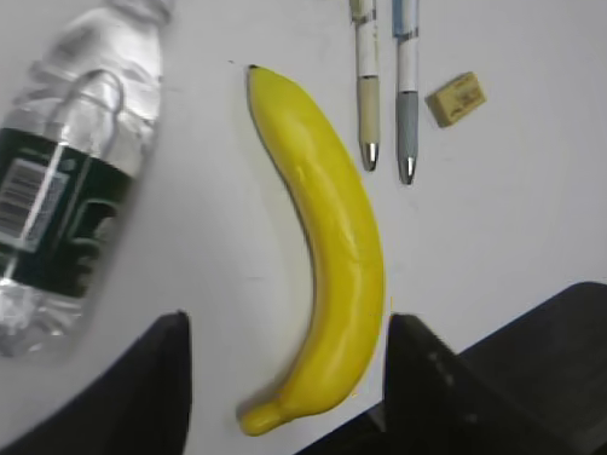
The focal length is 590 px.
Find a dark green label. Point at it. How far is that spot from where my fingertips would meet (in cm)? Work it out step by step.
Where the fingertips would meet: at (288, 372), depth: about 12.0 cm
Dark green label: at (36, 218), depth: about 22.1 cm
Forward = object depth - fingertip depth = 22.1 - 12.0 = 10.1 cm
Right of the fingertips: about -9.1 cm
Down from the fingertips: about -2.7 cm
Total distance = sqrt(forward^2 + right^2 + down^2) = sqrt(10.1^2 + (-9.1)^2 + (-2.7)^2) = 13.9 cm
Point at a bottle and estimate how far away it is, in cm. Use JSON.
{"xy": [10, 278], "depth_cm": 21.6}
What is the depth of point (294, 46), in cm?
32.8
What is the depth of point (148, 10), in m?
0.266
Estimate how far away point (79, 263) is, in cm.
22.8
